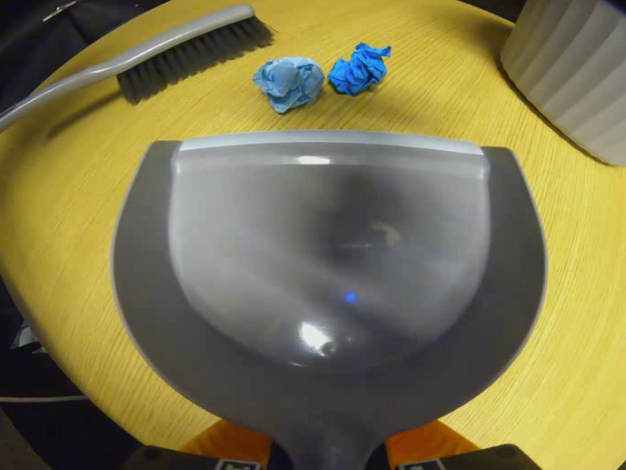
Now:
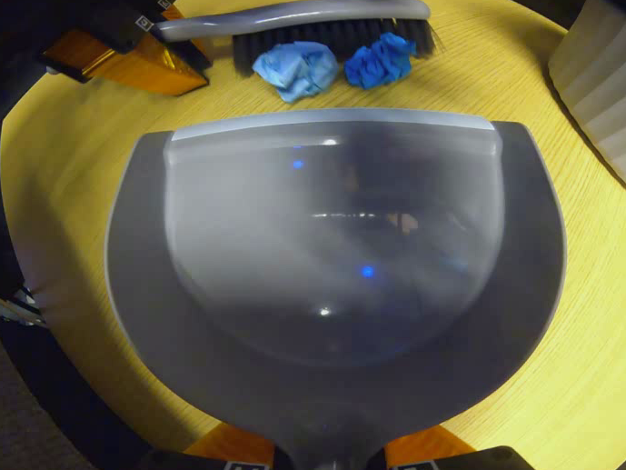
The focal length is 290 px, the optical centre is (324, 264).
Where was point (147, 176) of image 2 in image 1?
[157, 193]
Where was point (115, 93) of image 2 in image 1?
[99, 120]
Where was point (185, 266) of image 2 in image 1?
[211, 278]
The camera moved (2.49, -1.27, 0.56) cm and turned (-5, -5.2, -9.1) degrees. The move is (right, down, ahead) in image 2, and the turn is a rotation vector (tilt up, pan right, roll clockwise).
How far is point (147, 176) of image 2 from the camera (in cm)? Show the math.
In image 1: (157, 193)
Lens distortion: too large to triangulate
Depth by eye: about 11.8 cm
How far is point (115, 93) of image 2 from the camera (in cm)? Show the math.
In image 1: (99, 120)
Lens distortion: too large to triangulate
Depth by eye: about 14.3 cm
